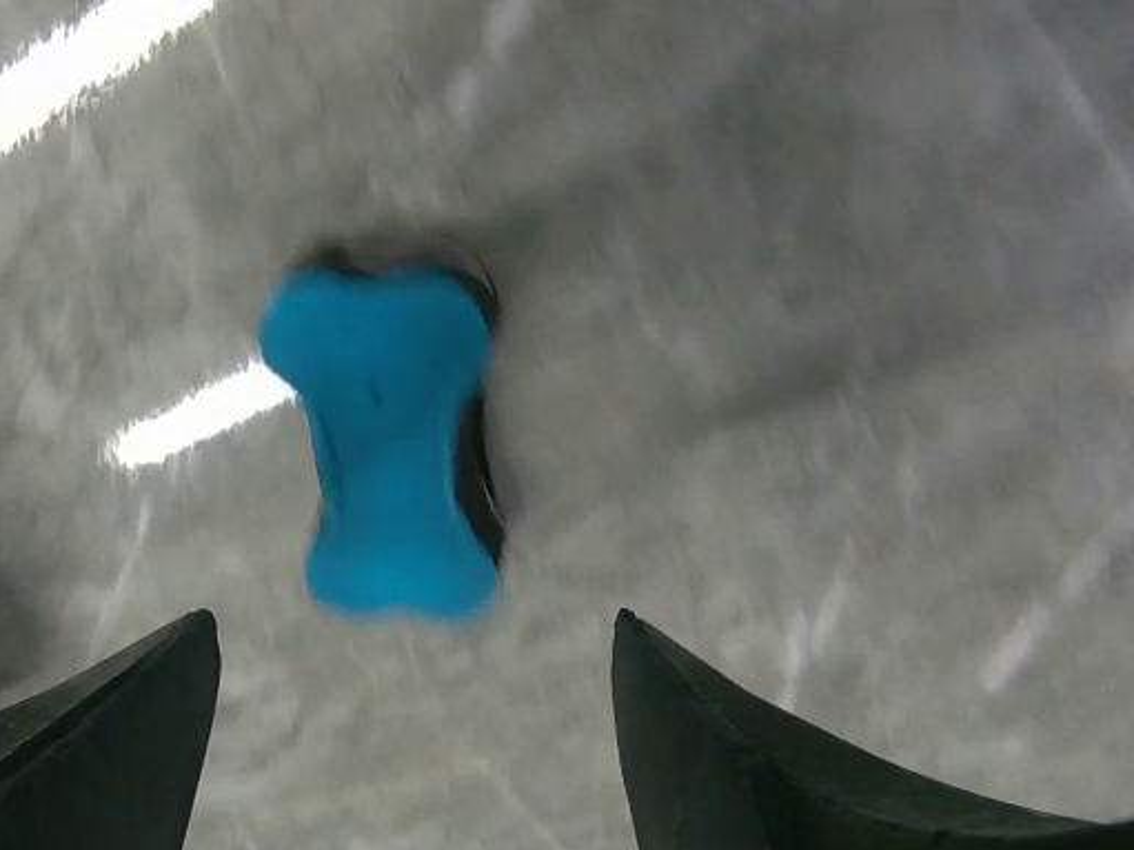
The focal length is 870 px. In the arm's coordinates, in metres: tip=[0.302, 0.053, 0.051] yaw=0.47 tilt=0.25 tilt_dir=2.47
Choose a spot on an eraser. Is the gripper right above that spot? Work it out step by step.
Eraser: pixel (387, 456)
Spot straight below the gripper: (425, 564)
Gap right in the picture ≈ -0.007 m
Gap up in the picture ≈ 0.024 m
Picture right, in the arm's axes = (cos(yaw), sin(yaw)) = (cos(0.47), sin(0.47)) = (0.892, 0.453)
Picture up, in the arm's axes = (-sin(yaw), cos(yaw)) = (-0.453, 0.892)
Move = gap right × picture right + gap up × picture up = -0.007 × (0.892, 0.453) + 0.024 × (-0.453, 0.892) = (-0.017, 0.018) m
New position = tip + move = (0.302, 0.053) + (-0.017, 0.018) = (0.285, 0.071) m
Length of the move = √((-0.017)² + 0.018²) = 0.025 m
Lined up (within 0.02 m)? 0.025 ≥ 0.02, so no
